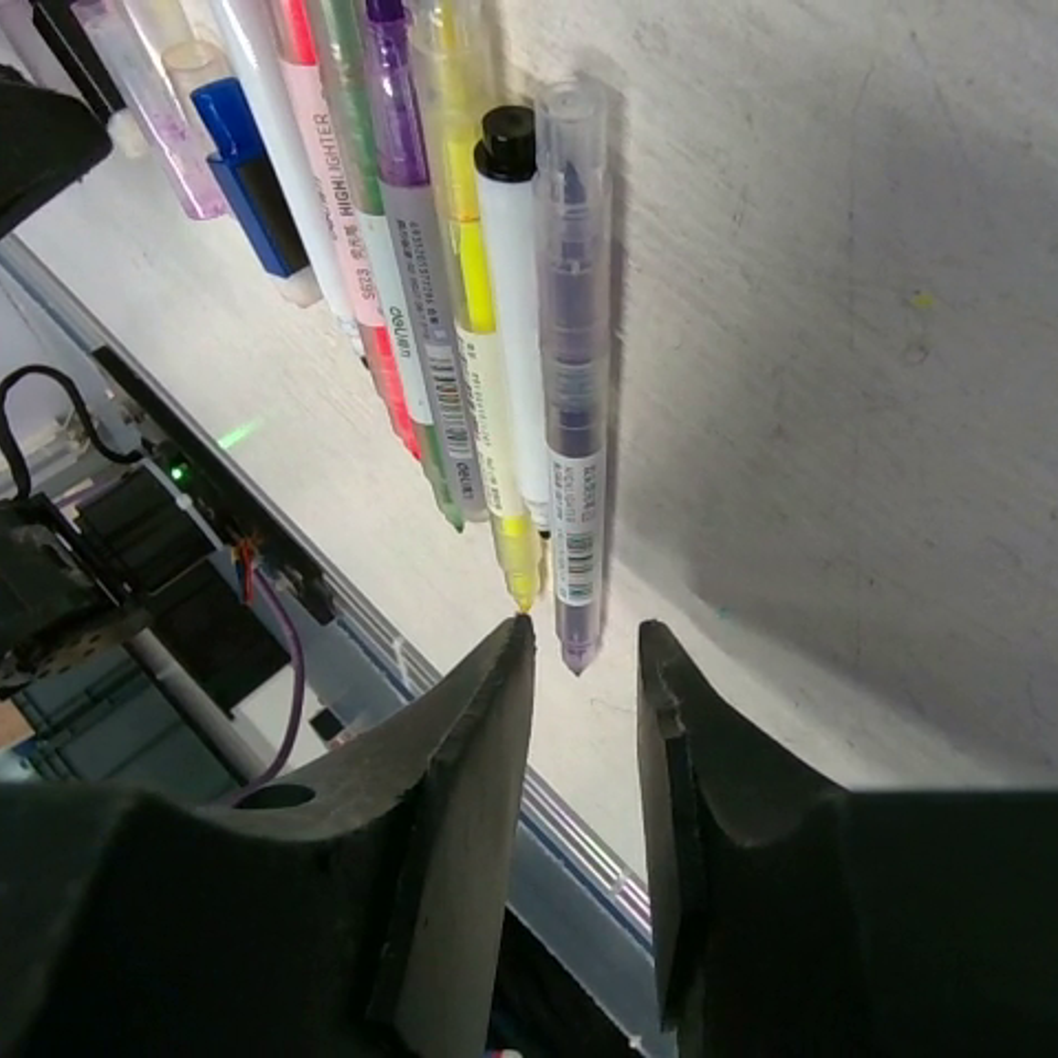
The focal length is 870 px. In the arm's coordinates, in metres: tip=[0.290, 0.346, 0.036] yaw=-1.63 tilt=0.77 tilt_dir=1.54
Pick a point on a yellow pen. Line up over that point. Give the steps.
Yellow pen: pixel (450, 42)
Spot straight below the gripper: (661, 572)
Gap right in the picture ≈ -0.030 m
Gap up in the picture ≈ 0.085 m
Picture right, in the arm's axes = (cos(yaw), sin(yaw)) = (cos(-1.63), sin(-1.63)) = (-0.059, -0.998)
Picture up, in the arm's axes = (-sin(yaw), cos(yaw)) = (0.998, -0.059)
Move = gap right × picture right + gap up × picture up = -0.030 × (-0.059, -0.998) + 0.085 × (0.998, -0.059) = (0.087, 0.025) m
New position = tip + move = (0.290, 0.346) + (0.087, 0.025) = (0.377, 0.371) m
Length of the move = √(0.087² + 0.025²) = 0.091 m
Lined up before moving (within 0.02 m)? 0.091 ≥ 0.02, so no
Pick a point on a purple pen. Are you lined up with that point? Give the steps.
Purple pen: pixel (411, 208)
Spot straight below the gripper: (661, 572)
Gap right in the picture ≈ -0.040 m
Gap up in the picture ≈ 0.062 m
Picture right, in the arm's axes = (cos(yaw), sin(yaw)) = (cos(-1.63), sin(-1.63)) = (-0.059, -0.998)
Picture up, in the arm's axes = (-sin(yaw), cos(yaw)) = (0.998, -0.059)
Move = gap right × picture right + gap up × picture up = -0.040 × (-0.059, -0.998) + 0.062 × (0.998, -0.059) = (0.064, 0.036) m
New position = tip + move = (0.290, 0.346) + (0.064, 0.036) = (0.354, 0.382) m
Length of the move = √(0.064² + 0.036²) = 0.073 m
Lined up (within 0.02 m)? 0.073 ≥ 0.02, so no
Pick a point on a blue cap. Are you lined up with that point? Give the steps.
Blue cap: pixel (225, 111)
Spot straight below the gripper: (661, 572)
Gap right in the picture ≈ -0.098 m
Gap up in the picture ≈ 0.056 m
Picture right, in the arm's axes = (cos(yaw), sin(yaw)) = (cos(-1.63), sin(-1.63)) = (-0.059, -0.998)
Picture up, in the arm's axes = (-sin(yaw), cos(yaw)) = (0.998, -0.059)
Move = gap right × picture right + gap up × picture up = -0.098 × (-0.059, -0.998) + 0.056 × (0.998, -0.059) = (0.062, 0.095) m
New position = tip + move = (0.290, 0.346) + (0.062, 0.095) = (0.352, 0.441) m
Length of the move = √(0.062² + 0.095²) = 0.113 m
Lined up (within 0.02 m)? 0.113 ≥ 0.02, so no
